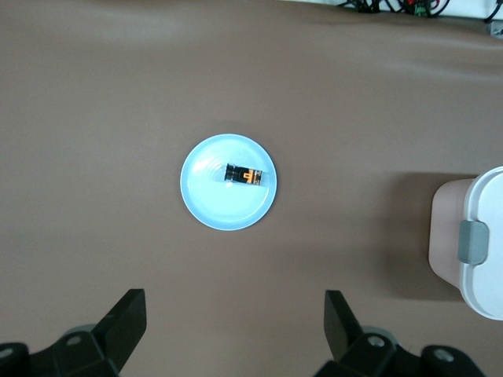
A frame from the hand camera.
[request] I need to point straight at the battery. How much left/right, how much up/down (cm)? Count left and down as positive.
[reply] (2.6, -6.1)
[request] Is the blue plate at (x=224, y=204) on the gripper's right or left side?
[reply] left
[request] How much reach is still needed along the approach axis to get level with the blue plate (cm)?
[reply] 43.6
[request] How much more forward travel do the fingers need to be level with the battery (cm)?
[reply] 41.0
